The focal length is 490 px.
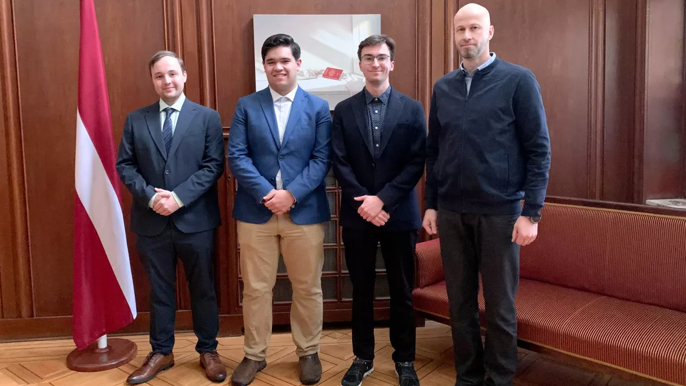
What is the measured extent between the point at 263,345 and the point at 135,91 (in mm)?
1622

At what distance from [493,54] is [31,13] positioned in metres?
2.50

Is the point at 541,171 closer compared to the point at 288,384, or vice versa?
the point at 541,171

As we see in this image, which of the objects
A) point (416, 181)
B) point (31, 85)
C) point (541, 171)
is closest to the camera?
point (541, 171)

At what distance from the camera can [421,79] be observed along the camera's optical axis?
296 centimetres

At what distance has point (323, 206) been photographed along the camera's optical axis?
232cm

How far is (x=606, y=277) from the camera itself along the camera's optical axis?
2323mm

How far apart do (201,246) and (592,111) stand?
2432 mm

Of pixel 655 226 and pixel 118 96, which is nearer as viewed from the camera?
pixel 655 226

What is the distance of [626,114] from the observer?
3.00m

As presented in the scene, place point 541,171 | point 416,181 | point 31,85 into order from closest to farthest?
point 541,171
point 416,181
point 31,85

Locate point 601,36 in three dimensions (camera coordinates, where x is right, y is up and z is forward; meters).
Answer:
(1.57, 0.95, 2.97)

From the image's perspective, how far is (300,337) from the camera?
7.74ft

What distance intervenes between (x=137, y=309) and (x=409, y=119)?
201 centimetres

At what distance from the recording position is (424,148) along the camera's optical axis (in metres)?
2.20

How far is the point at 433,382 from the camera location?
231 centimetres

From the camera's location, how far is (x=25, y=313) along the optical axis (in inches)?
114

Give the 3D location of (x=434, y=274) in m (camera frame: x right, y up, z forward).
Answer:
(0.49, -0.43, 2.60)

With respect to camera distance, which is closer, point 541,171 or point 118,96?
point 541,171

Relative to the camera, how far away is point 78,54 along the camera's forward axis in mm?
2793

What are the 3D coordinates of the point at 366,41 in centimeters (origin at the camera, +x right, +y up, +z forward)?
(10, 65, 209)

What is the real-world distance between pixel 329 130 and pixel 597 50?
183cm

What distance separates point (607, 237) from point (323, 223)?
1355 millimetres
